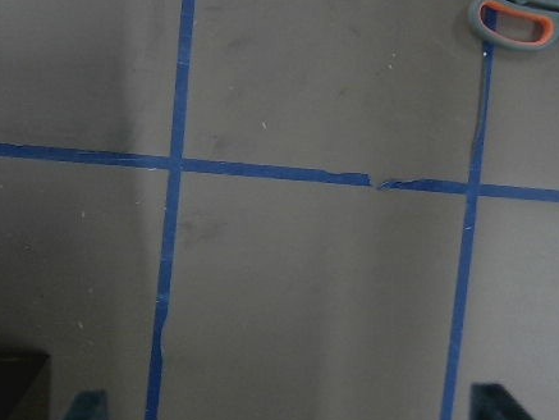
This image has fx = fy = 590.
In the wrist-mounted camera's picture, how far above or below the tool's aim does the scissors at x=558, y=12 appear? (in mm) Digits only. Count down as positive.

-161

Where does the scissors at x=558, y=12 sit laterally compared with the fingertips? (in mm) Digits only. Count right as positive.

238

Along the gripper's forward direction, how far do the fingertips have left to the scissors at x=558, y=12? (in mm) Digits only.

333

